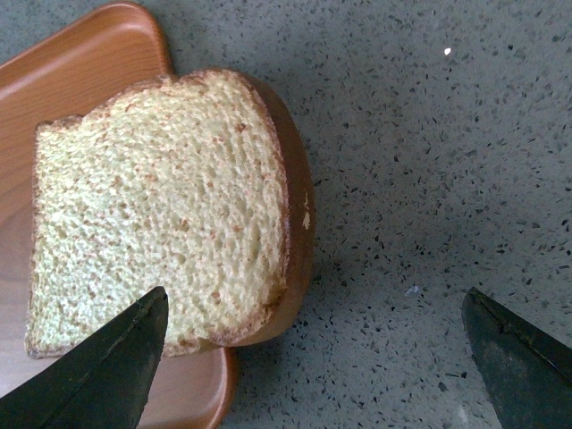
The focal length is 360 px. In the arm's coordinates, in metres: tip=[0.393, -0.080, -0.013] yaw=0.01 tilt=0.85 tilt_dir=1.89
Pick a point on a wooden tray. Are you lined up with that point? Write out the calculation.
Wooden tray: pixel (113, 48)
Going straight down, the gripper lands at: (342, 305)
Gap right in the picture ≈ -0.121 m
Gap up in the picture ≈ 0.137 m
Picture right, in the arm's axes = (cos(yaw), sin(yaw)) = (cos(0.01), sin(0.01)) = (1.000, 0.010)
Picture up, in the arm's axes = (-sin(yaw), cos(yaw)) = (-0.010, 1.000)
Move = gap right * picture right + gap up * picture up = -0.121 * (1.000, 0.010) + 0.137 * (-0.010, 1.000) = (-0.122, 0.136) m
Target = tip + move = (0.393, -0.080) + (-0.122, 0.136) = (0.271, 0.056) m
Distance to move = sqrt((-0.122)^2 + 0.136^2) = 0.183 m
Lined up (within 0.02 m)? 0.183 >= 0.02, so no
